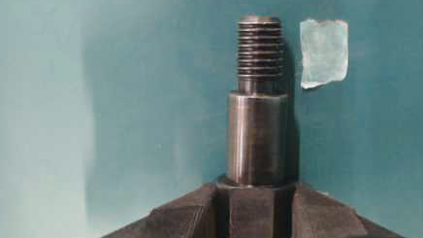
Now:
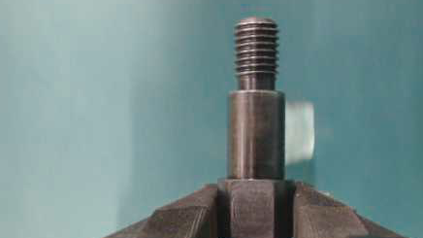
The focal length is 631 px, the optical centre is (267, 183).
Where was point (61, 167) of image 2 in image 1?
[39, 91]
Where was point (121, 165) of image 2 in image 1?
[112, 90]
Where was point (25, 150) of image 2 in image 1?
out of view
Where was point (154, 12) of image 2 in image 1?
out of view
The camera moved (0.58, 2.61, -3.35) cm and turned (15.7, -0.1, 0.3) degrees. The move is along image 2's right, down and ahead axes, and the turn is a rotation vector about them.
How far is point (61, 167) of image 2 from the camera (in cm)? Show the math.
Same point in image 1: (39, 91)
Lens distortion: small
Without the rotation = (39, 91) rotated by (-15.7, 0.1, -0.3) degrees = (41, 266)
Shift in y = 266 − 167 = 99 px
Pixels from centre = 266 − 183 = 83 px
Depth = (focal length × move down − pixels from centre × move ahead) / shift = (631 × 2.61 − 83 × (-3.35)) / 99 = (1646.91 − (-278.05)) / 99 = 1924.96 / 99 = 19.4 cm
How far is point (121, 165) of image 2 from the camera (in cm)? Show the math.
Same point in image 1: (112, 90)
Lens distortion: small
Without the rotation = (112, 90) rotated by (-15.7, 0.1, -0.3) degrees = (114, 265)
Shift in y = 265 − 165 = 100 px
Pixels from centre = 265 − 183 = 82 px
Depth = (focal length × move down − pixels from centre × move ahead) / shift = (631 × 2.61 − 82 × (-3.35)) / 100 = (1646.91 − (-274.7)) / 100 = 1921.61 / 100 = 19.2 cm
